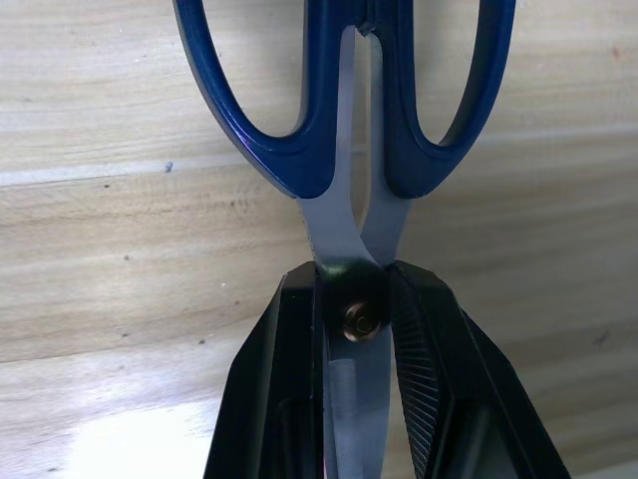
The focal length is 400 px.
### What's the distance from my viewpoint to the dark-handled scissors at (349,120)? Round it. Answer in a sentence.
The dark-handled scissors at (349,120) has a depth from the camera of 9 centimeters.

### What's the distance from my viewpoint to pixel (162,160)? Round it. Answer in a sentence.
Pixel (162,160) has a depth from the camera of 15 centimeters.

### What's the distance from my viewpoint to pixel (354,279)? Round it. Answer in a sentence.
Pixel (354,279) has a depth from the camera of 9 centimeters.

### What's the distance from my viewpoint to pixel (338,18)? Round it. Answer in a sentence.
Pixel (338,18) has a depth from the camera of 8 centimeters.

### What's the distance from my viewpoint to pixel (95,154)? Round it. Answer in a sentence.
Pixel (95,154) has a depth from the camera of 14 centimeters.

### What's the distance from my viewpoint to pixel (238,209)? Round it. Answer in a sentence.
Pixel (238,209) has a depth from the camera of 15 centimeters.

